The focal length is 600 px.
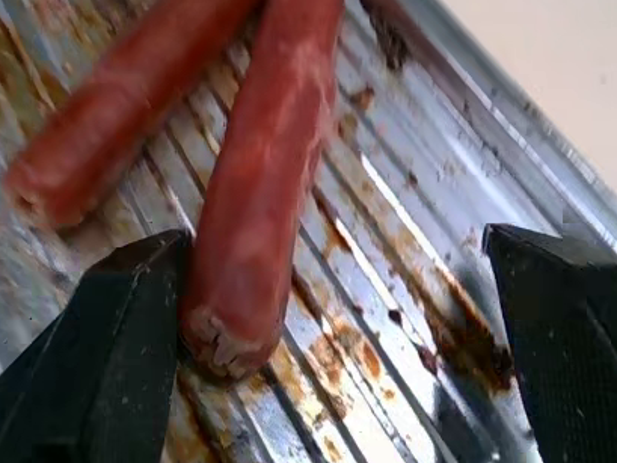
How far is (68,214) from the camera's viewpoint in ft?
0.321

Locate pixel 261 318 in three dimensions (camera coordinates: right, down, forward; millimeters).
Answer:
(-7, 13, 91)

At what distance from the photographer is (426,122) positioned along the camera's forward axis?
0.400ft

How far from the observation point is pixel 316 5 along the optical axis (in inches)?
4.45

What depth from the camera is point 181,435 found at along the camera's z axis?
9.0cm

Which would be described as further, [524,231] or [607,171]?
[607,171]

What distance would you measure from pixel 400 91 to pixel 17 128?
0.076 metres

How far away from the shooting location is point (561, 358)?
0.260 feet

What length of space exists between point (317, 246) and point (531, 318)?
38mm

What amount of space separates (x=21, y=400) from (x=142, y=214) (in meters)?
0.046

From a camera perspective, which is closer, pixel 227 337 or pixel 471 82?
pixel 227 337

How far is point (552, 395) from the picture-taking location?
0.274ft

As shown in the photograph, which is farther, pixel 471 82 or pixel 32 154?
pixel 471 82

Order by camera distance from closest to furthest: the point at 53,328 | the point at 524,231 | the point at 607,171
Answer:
the point at 53,328, the point at 524,231, the point at 607,171

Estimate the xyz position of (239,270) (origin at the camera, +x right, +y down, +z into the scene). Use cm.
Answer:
(-1.1, 0.6, 9.2)

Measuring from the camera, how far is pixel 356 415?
0.312 ft

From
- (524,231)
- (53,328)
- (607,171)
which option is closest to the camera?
(53,328)

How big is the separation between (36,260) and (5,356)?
16 mm

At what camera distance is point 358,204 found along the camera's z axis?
11.2cm

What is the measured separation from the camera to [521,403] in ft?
0.321

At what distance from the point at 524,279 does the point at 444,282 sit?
16 mm

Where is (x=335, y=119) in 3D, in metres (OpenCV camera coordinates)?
(0.006, -0.023, 0.120)
